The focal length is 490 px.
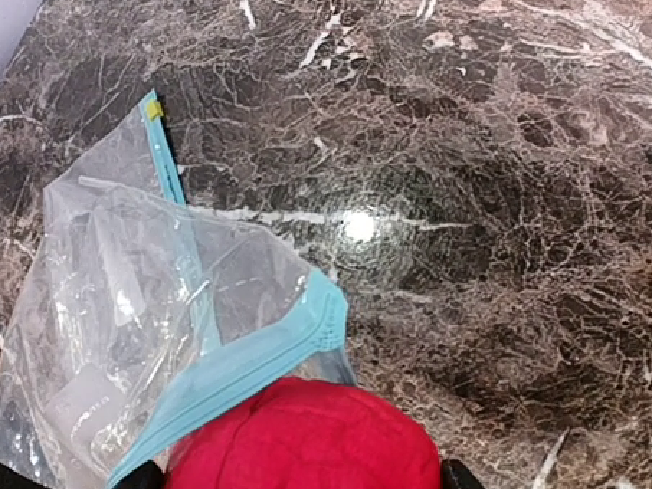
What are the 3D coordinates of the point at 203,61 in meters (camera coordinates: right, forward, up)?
(-0.080, 0.303, 0.121)

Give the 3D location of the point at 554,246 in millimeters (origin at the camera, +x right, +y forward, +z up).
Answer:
(95, 190, -1)

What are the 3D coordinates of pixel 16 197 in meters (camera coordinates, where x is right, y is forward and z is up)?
(-0.272, 0.374, 0.041)

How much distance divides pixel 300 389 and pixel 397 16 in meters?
0.221

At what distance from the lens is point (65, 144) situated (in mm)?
355

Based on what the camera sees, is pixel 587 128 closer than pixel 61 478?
Yes

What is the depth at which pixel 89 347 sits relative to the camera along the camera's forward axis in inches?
11.16

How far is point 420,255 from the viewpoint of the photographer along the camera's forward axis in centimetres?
21.4

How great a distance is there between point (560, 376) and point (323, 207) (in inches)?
5.28

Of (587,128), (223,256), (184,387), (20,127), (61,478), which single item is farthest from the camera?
(20,127)

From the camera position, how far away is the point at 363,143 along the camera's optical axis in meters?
0.239

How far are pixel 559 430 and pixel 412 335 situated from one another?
0.075 metres

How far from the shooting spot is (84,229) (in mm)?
310

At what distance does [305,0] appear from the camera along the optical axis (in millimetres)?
277

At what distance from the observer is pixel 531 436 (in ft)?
0.580

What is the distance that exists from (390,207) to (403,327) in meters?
0.055

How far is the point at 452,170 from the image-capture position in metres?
0.216

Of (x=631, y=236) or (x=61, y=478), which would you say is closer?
(x=631, y=236)

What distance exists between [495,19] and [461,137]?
2.70 inches

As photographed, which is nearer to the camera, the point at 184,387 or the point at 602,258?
the point at 184,387

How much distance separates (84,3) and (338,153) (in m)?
0.352

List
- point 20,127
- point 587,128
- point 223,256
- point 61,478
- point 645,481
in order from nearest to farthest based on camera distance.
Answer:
point 645,481, point 587,128, point 223,256, point 61,478, point 20,127

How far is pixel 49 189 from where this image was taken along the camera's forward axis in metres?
0.344
